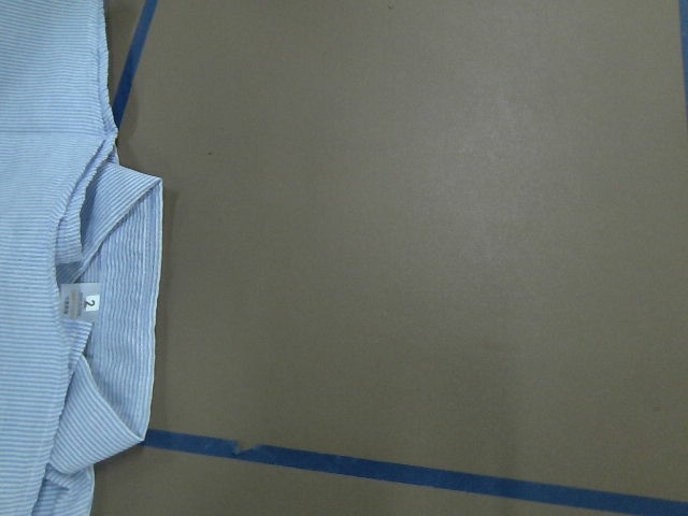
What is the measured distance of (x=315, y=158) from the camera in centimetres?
33.7

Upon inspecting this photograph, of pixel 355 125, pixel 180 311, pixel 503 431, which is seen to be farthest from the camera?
pixel 355 125

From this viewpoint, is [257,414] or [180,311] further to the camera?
[180,311]

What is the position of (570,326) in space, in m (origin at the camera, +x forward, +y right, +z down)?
(0.297, 0.134, 0.042)

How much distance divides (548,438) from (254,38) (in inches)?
13.10

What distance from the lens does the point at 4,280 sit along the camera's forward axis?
0.316m

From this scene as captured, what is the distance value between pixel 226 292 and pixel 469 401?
0.524ft

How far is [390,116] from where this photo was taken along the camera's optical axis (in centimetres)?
34.4

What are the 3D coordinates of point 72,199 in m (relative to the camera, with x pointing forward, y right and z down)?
(0.321, -0.176, -0.037)

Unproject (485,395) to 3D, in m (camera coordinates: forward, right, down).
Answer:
(0.287, 0.081, 0.080)

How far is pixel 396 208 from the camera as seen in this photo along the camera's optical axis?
324mm

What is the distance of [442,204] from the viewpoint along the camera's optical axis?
32.3 centimetres

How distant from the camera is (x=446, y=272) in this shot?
0.309m

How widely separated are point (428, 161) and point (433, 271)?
7.6cm

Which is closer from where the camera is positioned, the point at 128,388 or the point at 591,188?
the point at 128,388

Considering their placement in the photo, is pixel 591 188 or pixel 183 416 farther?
pixel 591 188

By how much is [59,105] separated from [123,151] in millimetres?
61

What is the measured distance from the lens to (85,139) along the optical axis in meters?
0.344

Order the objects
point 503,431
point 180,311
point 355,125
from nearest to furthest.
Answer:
1. point 503,431
2. point 180,311
3. point 355,125

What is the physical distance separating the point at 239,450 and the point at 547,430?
17.4 cm

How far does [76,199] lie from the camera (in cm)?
32.0

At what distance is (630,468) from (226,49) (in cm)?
37.6

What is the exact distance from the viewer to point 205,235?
12.73 inches
